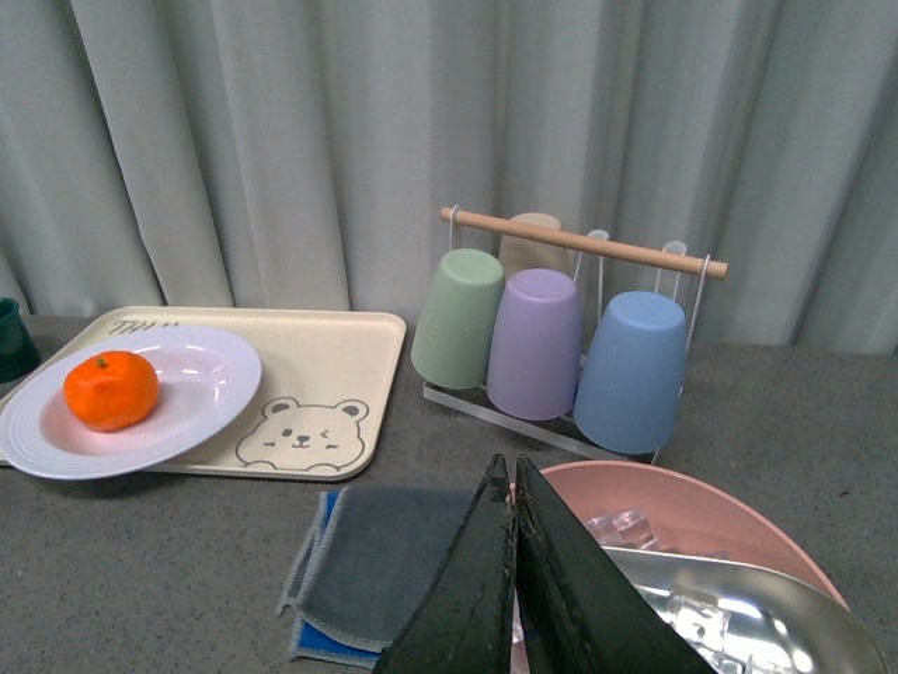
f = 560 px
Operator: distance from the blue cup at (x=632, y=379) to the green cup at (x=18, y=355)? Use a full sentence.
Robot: The green cup at (x=18, y=355) lies at a distance from the blue cup at (x=632, y=379) of about 0.635 m.
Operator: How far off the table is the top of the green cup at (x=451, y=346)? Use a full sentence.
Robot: Measured up from the table, the highest point of the green cup at (x=451, y=346) is at 0.162 m.
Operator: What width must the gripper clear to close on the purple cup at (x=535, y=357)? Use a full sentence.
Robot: The span of the purple cup at (x=535, y=357) from edge to edge is 0.068 m.
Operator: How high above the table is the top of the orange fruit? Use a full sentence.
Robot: Measured up from the table, the highest point of the orange fruit is at 0.067 m.
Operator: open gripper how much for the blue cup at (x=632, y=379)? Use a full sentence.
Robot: The blue cup at (x=632, y=379) has a width of 0.070 m.
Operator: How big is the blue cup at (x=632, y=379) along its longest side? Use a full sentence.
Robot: In real life, the blue cup at (x=632, y=379) is about 0.122 m long.
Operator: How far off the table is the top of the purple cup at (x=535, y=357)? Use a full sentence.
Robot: The top of the purple cup at (x=535, y=357) is 0.162 m above the table.
